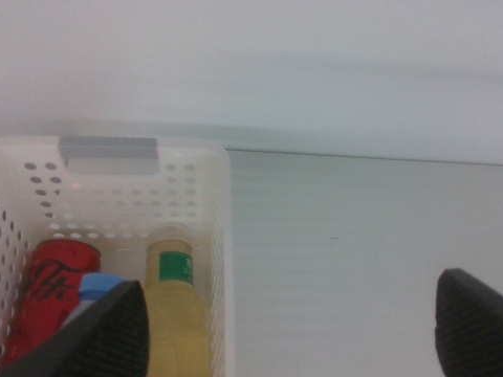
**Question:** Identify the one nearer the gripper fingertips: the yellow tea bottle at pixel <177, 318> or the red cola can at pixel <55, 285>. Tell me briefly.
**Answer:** The nearer one: the yellow tea bottle.

